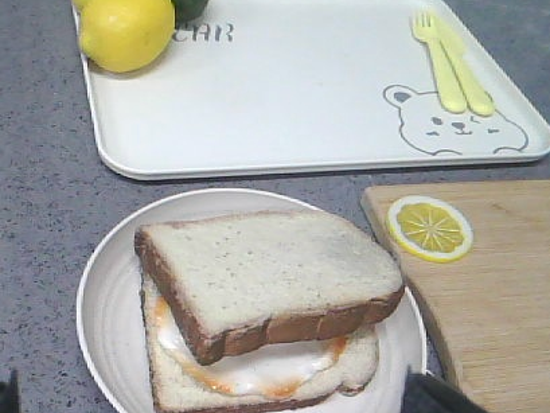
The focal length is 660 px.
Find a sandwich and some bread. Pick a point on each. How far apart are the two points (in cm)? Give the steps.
Sandwich: at (265, 302), depth ≈ 33.8 cm
Bread: at (248, 281), depth ≈ 35.1 cm
Difference across the image ≈ 1.3 cm
Depth difference = 35.1 − 33.8 = 1.3 cm
Straight-line distance = √(difference across the image² + depth difference²) = √(1.3² + 1.3²) = 1.8 cm
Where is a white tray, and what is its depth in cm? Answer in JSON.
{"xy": [295, 77], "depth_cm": 57.5}
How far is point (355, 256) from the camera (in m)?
0.385
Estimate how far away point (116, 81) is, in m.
0.533
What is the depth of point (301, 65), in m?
0.588
